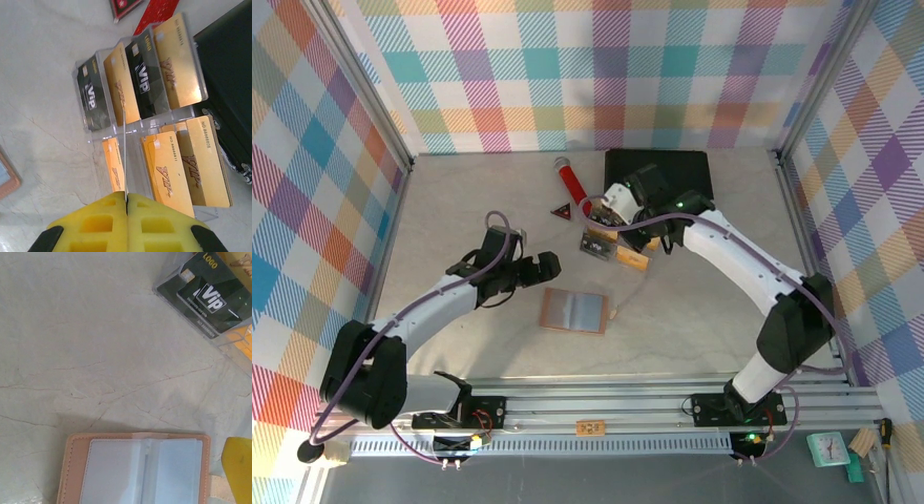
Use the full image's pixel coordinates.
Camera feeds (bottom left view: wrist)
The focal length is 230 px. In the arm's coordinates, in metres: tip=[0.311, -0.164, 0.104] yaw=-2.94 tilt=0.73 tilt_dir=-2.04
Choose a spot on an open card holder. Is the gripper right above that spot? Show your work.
Open card holder: at (136, 468)
Spot straight below the gripper: (46, 421)
Error right in the picture ≈ 0.078 m
Error up in the picture ≈ -0.047 m
Picture right, in the arm's axes = (cos(yaw), sin(yaw)) = (cos(-2.94), sin(-2.94)) = (-0.980, -0.200)
Picture up, in the arm's axes = (-sin(yaw), cos(yaw)) = (0.200, -0.980)
Move = error right · picture right + error up · picture up = 0.078 · (-0.980, -0.200) + (-0.047) · (0.200, -0.980) = (-0.086, 0.030) m
New position = tip + move = (0.311, -0.164) + (-0.086, 0.030) = (0.225, -0.134) m
Distance to move = √((-0.086)² + 0.030²) = 0.091 m
Lined up (within 0.02 m)? 0.091 ≥ 0.02, so no
